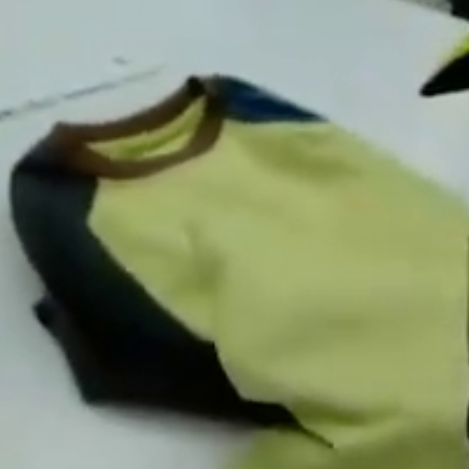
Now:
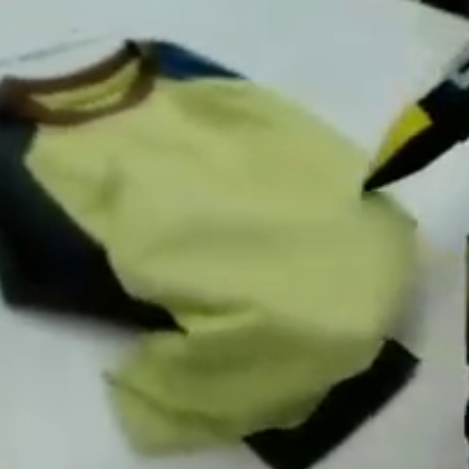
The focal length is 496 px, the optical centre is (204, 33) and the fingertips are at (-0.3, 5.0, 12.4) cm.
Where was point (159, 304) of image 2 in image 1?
[259, 391]
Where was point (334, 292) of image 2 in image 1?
[451, 368]
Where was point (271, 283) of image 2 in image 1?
[381, 361]
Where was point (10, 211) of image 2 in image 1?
[76, 285]
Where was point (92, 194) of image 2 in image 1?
[167, 262]
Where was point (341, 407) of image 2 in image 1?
out of view
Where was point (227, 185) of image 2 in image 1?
[317, 248]
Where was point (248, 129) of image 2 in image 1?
[334, 181]
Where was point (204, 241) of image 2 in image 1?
[299, 315]
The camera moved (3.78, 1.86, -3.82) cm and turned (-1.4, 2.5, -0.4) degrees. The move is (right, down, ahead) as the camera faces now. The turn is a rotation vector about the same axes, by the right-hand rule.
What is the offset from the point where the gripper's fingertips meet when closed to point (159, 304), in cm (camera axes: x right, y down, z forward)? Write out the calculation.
Same point in image 1: (259, 391)
Lens distortion: too large to triangulate
Estimated depth ≈ 17.8 cm
Right of the camera ≈ -1.8 cm
Down from the camera ≈ 10.9 cm
From the fingertips = (right, down, depth) - fingertips = (-1.8, 10.9, 17.8) - (-0.3, 5.0, 12.4) = (-1.5, 5.9, 5.4) cm
Would closing now pinch that exact spot? no
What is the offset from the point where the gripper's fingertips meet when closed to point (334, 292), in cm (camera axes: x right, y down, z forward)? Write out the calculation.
Same point in image 1: (451, 368)
Lens distortion: too large to triangulate
Estimated depth ≈ 17.5 cm
Right of the camera ≈ 5.2 cm
Down from the camera ≈ 10.5 cm
From the fingertips = (right, down, depth) - fingertips = (5.2, 10.5, 17.5) - (-0.3, 5.0, 12.4) = (5.5, 5.5, 5.1) cm
Would closing now pinch that exact spot? no
